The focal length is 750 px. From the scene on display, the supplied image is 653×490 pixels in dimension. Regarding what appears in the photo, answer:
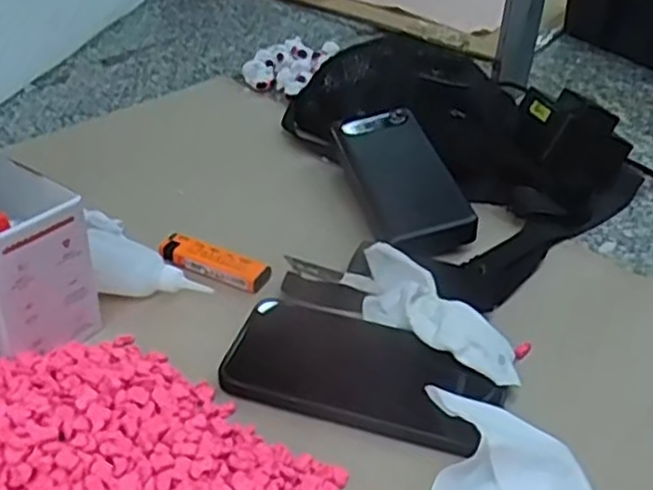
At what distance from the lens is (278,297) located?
492mm

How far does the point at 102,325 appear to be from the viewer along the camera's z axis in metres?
0.483

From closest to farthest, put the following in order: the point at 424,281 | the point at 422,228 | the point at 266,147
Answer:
the point at 424,281 → the point at 422,228 → the point at 266,147

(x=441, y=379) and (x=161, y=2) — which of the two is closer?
(x=441, y=379)

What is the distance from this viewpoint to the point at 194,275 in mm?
521

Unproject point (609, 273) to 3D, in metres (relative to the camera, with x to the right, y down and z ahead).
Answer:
(0.210, 0.021, 0.548)

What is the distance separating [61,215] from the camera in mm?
416

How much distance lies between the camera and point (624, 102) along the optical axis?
825 mm

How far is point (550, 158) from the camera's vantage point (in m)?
0.616

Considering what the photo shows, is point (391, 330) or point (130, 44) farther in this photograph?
point (130, 44)

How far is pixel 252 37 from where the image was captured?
36.02 inches

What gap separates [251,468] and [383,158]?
0.308 meters

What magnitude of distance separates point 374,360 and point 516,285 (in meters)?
0.136

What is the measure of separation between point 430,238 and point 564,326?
4.59 inches

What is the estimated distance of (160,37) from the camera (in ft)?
2.923

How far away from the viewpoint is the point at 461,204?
0.561m

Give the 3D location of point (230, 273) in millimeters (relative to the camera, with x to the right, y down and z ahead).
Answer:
(-66, 20, 518)

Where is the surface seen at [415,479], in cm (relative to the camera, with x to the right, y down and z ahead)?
(4.9, 12.9, 41.0)

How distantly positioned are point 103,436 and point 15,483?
0.140ft

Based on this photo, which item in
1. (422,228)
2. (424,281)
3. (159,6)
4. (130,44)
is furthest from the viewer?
(159,6)

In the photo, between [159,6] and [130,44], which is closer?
[130,44]

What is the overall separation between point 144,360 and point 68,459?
0.089 meters

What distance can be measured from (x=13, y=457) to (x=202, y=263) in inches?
7.97
